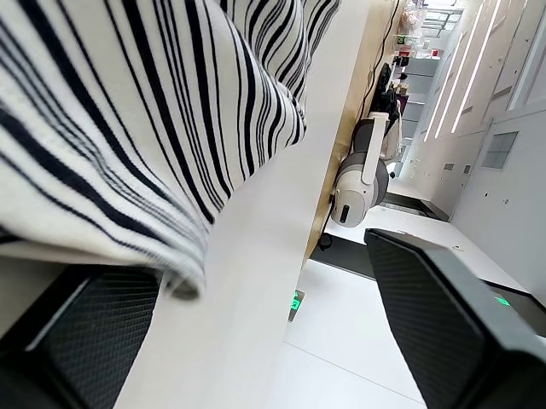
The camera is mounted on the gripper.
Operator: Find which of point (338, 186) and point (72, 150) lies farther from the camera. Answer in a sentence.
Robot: For point (338, 186) versus point (72, 150), the deeper object is point (338, 186).
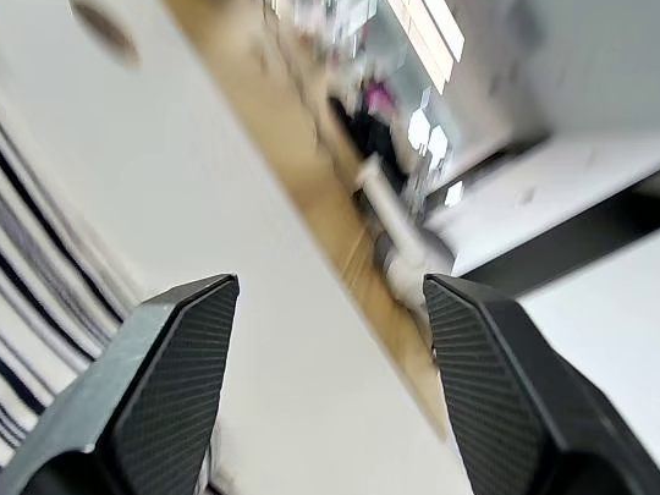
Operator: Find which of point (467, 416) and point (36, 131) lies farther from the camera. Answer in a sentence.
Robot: For point (467, 416) versus point (36, 131), the deeper object is point (36, 131).
